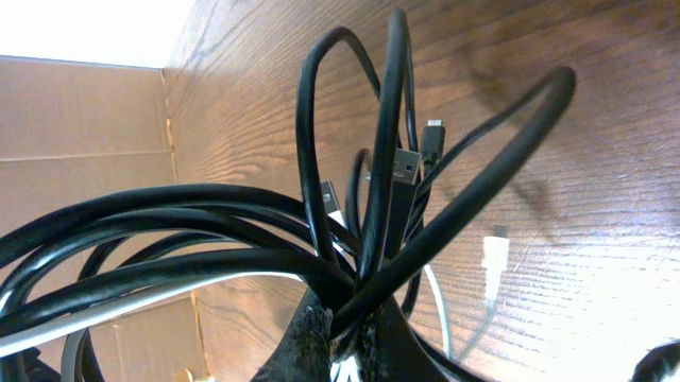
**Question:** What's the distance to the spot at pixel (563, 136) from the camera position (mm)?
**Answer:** Around 180 millimeters

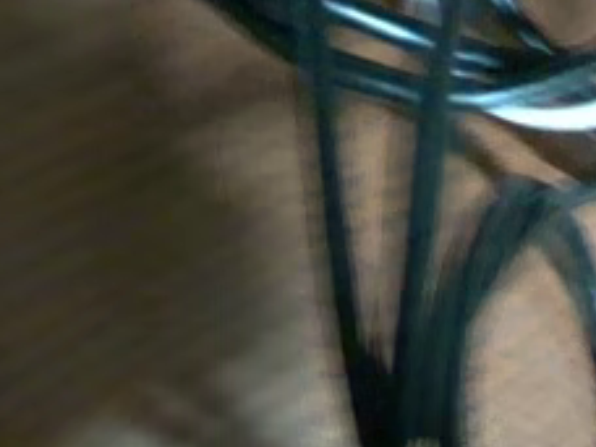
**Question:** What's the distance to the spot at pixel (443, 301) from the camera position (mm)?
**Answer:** Around 134 millimeters

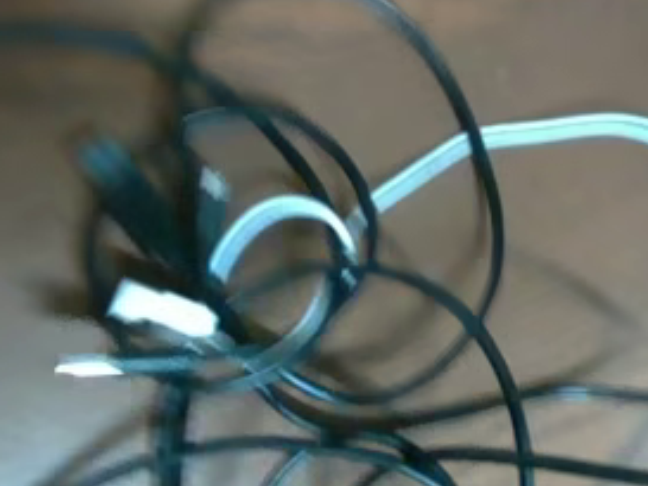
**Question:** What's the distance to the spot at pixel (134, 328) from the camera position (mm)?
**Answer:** Around 243 millimeters

